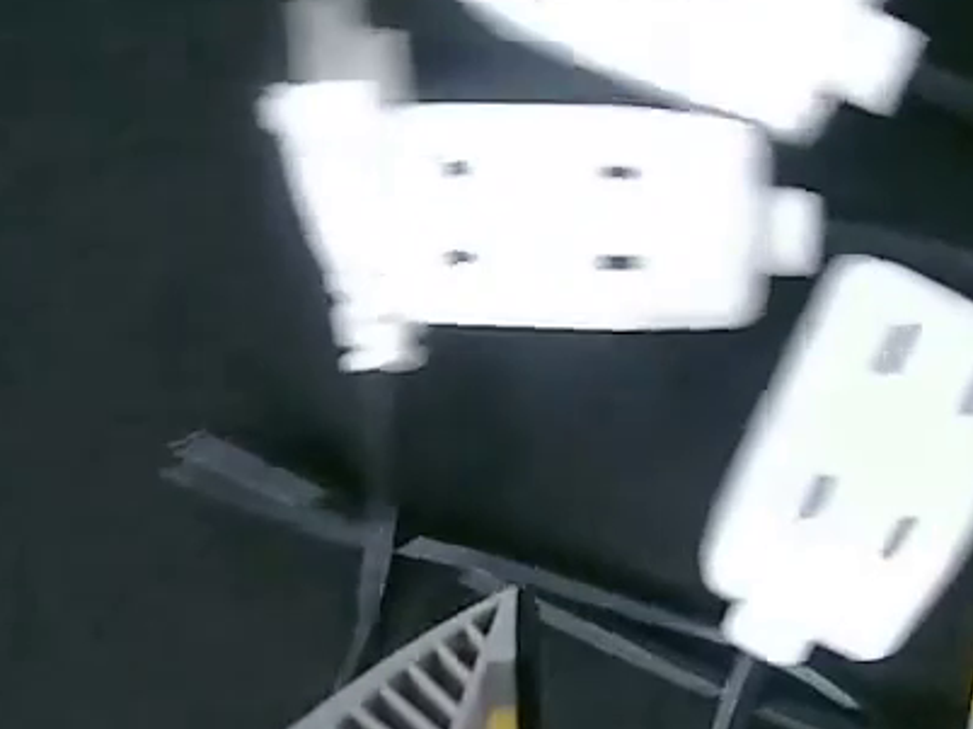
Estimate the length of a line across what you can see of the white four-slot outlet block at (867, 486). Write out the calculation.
Real size ~ 5.7 cm
Edges: (778, 665), (962, 297)
Size in pixels = sqrt((962 - 778)**2 + (665 - 297)**2) = 411 px
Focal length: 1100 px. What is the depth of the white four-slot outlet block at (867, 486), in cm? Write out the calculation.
Depth = focal length * real size / size in pixels = 1100 * 5.7 / 411 = 15.3 cm
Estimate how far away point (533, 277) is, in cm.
15.0
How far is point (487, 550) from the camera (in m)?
0.173
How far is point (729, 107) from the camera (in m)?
0.146
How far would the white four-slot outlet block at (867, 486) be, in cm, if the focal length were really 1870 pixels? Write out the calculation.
Depth = focal length * real size / size in pixels = 1870 * 5.7 / 411 = 25.9 cm
